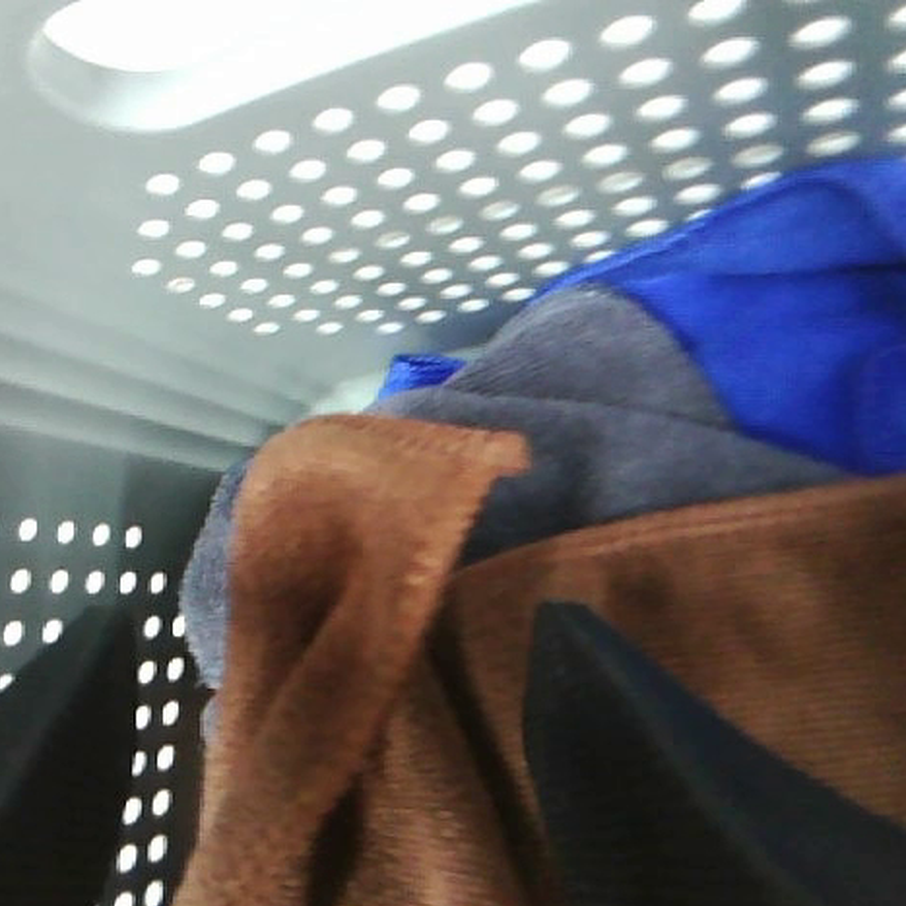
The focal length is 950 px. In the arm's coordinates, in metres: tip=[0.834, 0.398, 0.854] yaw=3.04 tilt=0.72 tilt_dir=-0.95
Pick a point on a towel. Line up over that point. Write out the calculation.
Towel: at (352, 643)
Going straight down, the gripper lands at: (353, 670)
Gap right in the picture ≈ -0.001 m
Gap up in the picture ≈ 0.003 m
Picture right, in the arm's axes = (cos(yaw), sin(yaw)) = (cos(3.04), sin(3.04)) = (-0.995, 0.101)
Picture up, in the arm's axes = (-sin(yaw), cos(yaw)) = (-0.101, -0.995)
Move = gap right * picture right + gap up * picture up = -0.001 * (-0.995, 0.101) + 0.003 * (-0.101, -0.995) = (0.001, -0.003) m
Target = tip + move = (0.834, 0.398) + (0.001, -0.003) = (0.835, 0.395) m
Length of the move = sqrt(0.001^2 + (-0.003)^2) = 0.003 m
Lined up before moving (within 0.02 m)? 0.003 < 0.02, so yes
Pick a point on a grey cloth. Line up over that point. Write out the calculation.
Grey cloth: at (584, 388)
Going straight down, the gripper lands at: (353, 670)
Gap right in the picture ≈ 0.016 m
Gap up in the picture ≈ 0.047 m
Picture right, in the arm's axes = (cos(yaw), sin(yaw)) = (cos(3.04), sin(3.04)) = (-0.995, 0.101)
Picture up, in the arm's axes = (-sin(yaw), cos(yaw)) = (-0.101, -0.995)
Move = gap right * picture right + gap up * picture up = 0.016 * (-0.995, 0.101) + 0.047 * (-0.101, -0.995) = (-0.021, -0.045) m
Target = tip + move = (0.834, 0.398) + (-0.021, -0.045) = (0.813, 0.353) m
Length of the move = sqrt((-0.021)^2 + (-0.045)^2) = 0.050 m
Lined up before moving (within 0.02 m)? 0.050 >= 0.02, so no
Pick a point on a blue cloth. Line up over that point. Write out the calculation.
Blue cloth: at (798, 313)
Going straight down, the gripper lands at: (353, 670)
Gap right in the picture ≈ 0.052 m
Gap up in the picture ≈ 0.058 m
Picture right, in the arm's axes = (cos(yaw), sin(yaw)) = (cos(3.04), sin(3.04)) = (-0.995, 0.101)
Picture up, in the arm's axes = (-sin(yaw), cos(yaw)) = (-0.101, -0.995)
Move = gap right * picture right + gap up * picture up = 0.052 * (-0.995, 0.101) + 0.058 * (-0.101, -0.995) = (-0.058, -0.052) m
Target = tip + move = (0.834, 0.398) + (-0.058, -0.052) = (0.776, 0.346) m
Length of the move = sqrt((-0.058)^2 + (-0.052)^2) = 0.078 m
Lined up before moving (within 0.02 m)? 0.078 >= 0.02, so no
